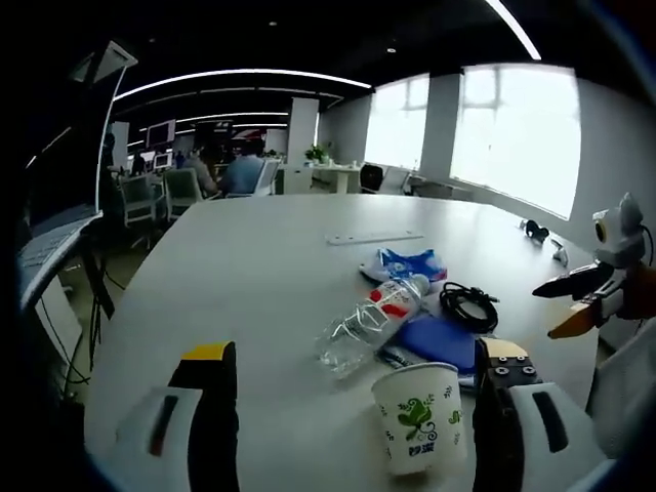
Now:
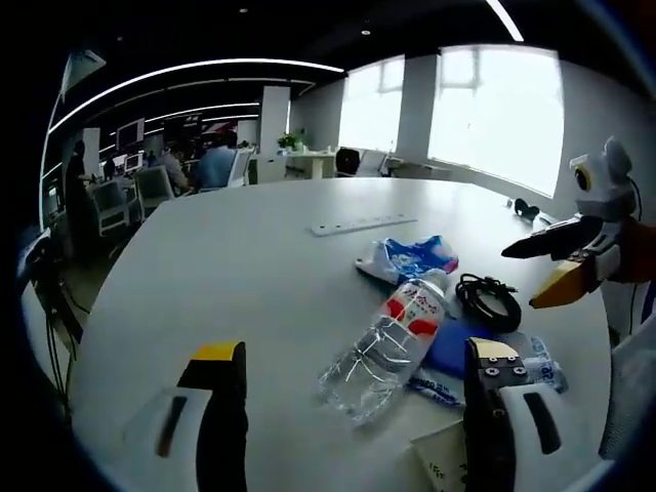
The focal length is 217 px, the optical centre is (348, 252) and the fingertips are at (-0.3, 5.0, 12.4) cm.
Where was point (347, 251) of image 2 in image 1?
[355, 258]
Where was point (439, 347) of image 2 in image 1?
[412, 334]
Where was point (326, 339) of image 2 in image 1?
[325, 319]
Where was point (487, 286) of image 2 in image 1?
[471, 295]
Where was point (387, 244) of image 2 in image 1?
[385, 253]
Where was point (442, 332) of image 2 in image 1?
[417, 323]
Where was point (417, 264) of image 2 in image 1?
[410, 272]
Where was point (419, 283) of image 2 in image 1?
[401, 282]
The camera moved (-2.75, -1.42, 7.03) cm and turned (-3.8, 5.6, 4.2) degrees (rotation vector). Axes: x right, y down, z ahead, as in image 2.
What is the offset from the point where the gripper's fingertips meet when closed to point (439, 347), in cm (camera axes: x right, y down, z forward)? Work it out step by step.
Same point in image 1: (412, 334)
Lens distortion: too large to triangulate
Estimated depth ~ 17.9 cm
Right of the camera ~ 8.6 cm
Down from the camera ~ 9.1 cm
From the fingertips = (right, down, depth) - fingertips = (8.6, 9.1, 17.9) - (-0.3, 5.0, 12.4) = (8.9, 4.1, 5.5) cm
Between the fingers? no
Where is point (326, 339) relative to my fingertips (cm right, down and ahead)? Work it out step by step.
Same point in image 1: (325, 319)
Lens distortion: too large to triangulate
Estimated depth ~ 20.0 cm
Right of the camera ~ -2.1 cm
Down from the camera ~ 8.6 cm
From the fingertips = (right, down, depth) - fingertips = (-2.1, 8.6, 20.0) - (-0.3, 5.0, 12.4) = (-1.8, 3.6, 7.6) cm
Between the fingers? no
